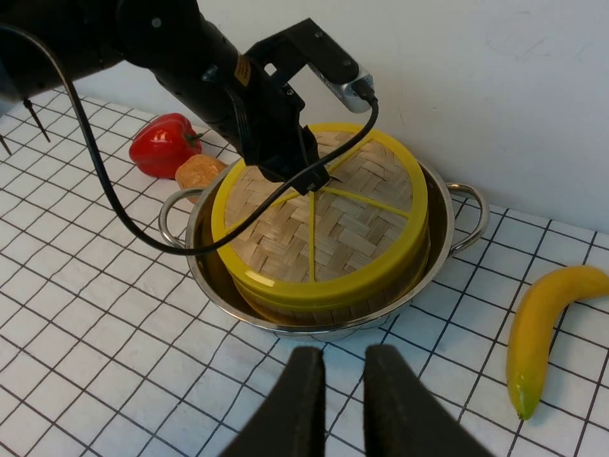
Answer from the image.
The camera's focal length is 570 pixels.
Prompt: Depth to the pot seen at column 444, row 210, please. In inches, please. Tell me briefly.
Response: Roughly 22.4 inches.

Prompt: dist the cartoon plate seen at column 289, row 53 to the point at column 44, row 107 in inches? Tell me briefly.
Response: This image doesn't seem to have a cartoon plate in it.

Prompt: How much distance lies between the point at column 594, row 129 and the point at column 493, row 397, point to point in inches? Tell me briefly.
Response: I'd say 10.4 inches.

